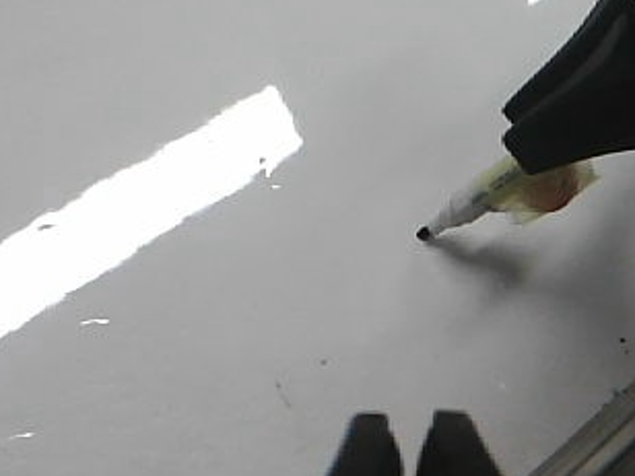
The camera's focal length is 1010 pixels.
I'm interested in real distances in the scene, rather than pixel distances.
Prompt: Compute the norm of the vector from point (516, 40) to point (537, 312).
Response: 0.160 m

Prompt: Give the depth of point (605, 336) relative to the camera.
Response: 0.456 m

Prompt: How far back from the lens is point (516, 40)?
Response: 0.533 m

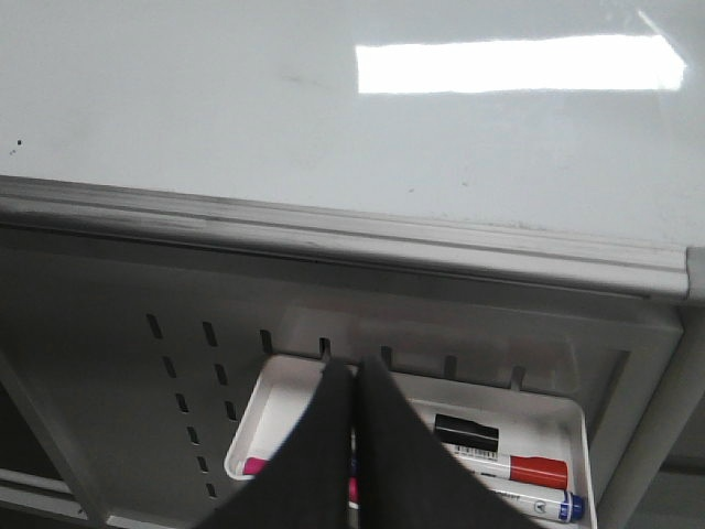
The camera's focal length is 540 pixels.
Prompt: Compute the norm of the vector from point (546, 501) to point (241, 453).
Response: 0.172 m

Prompt: Give the depth of point (241, 453) relative to the camera.
Response: 0.316 m

Prompt: How far back from the lens is point (296, 406)?
Response: 0.345 m

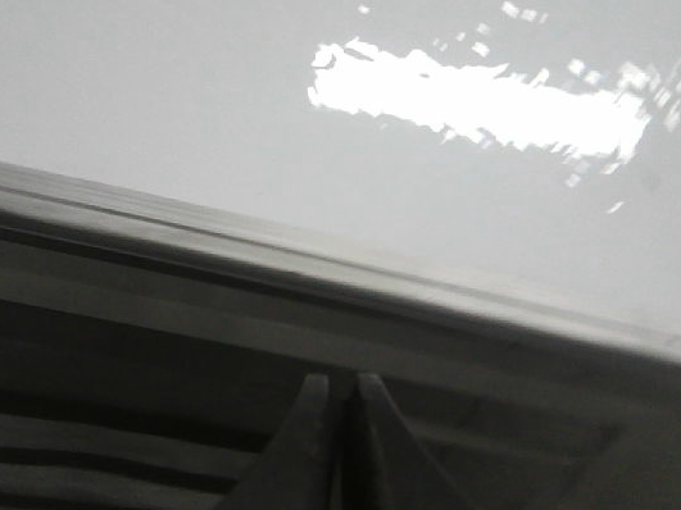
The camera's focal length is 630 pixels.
Prompt: Compute the norm of the vector from point (141, 3) to point (33, 228).
Response: 0.099 m

Prompt: Give the depth of point (385, 12) relative to the camera.
Response: 0.272 m

Prompt: How far back from the lens is point (141, 3)?
Response: 0.252 m

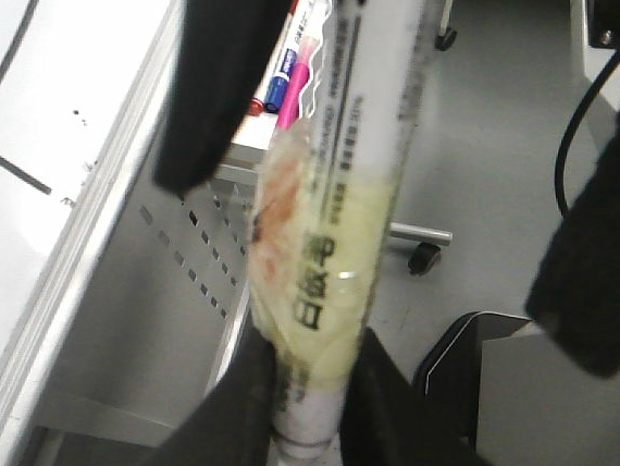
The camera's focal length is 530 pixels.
Prompt: Compute the norm of the vector from point (552, 378) to point (611, 282).
Response: 0.657 m

Prompt: Give the depth of point (482, 154) relative to the camera.
Response: 1.269 m

Prompt: How far back from the lens is point (151, 86)?
Response: 0.278 m

